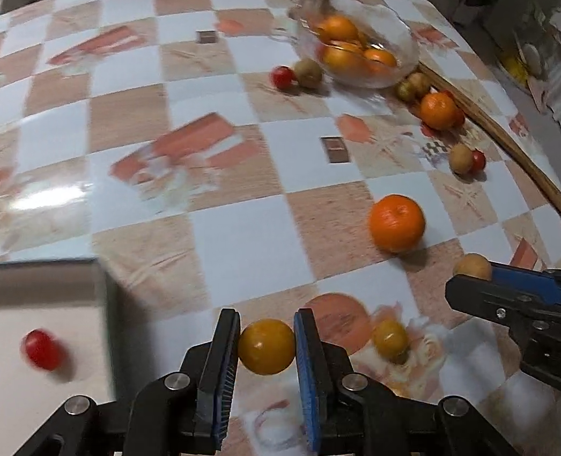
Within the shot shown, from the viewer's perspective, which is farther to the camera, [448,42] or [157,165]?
[448,42]

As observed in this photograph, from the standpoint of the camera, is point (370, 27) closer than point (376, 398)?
No

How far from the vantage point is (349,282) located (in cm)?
20.7

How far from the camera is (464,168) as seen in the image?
26.0 cm

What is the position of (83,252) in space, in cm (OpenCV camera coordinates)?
(-12.2, 1.5, 17.9)

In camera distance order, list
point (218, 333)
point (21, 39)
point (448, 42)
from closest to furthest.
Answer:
point (218, 333) → point (21, 39) → point (448, 42)

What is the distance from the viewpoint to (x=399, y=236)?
19.9cm

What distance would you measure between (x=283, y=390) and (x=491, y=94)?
1.421ft

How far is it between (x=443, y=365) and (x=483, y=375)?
0.140ft

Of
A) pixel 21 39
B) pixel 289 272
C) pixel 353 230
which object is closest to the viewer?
pixel 289 272

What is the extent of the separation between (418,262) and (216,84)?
21.3 cm

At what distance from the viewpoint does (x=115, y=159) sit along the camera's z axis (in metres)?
0.210

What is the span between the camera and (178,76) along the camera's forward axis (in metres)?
0.254

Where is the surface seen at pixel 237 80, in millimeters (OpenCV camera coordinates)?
(-36, -127, 263)

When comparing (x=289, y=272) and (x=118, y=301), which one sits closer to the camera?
(x=118, y=301)

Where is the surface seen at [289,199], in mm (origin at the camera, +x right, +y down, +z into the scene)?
(6, -19, 223)

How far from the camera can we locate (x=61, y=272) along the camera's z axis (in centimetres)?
15.0

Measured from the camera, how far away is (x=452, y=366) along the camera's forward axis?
0.196 meters

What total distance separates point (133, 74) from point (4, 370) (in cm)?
25.1

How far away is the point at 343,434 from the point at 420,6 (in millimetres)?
592

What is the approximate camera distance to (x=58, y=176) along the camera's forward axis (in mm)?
195

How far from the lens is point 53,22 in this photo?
26.4cm

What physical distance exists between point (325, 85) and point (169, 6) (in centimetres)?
20.7
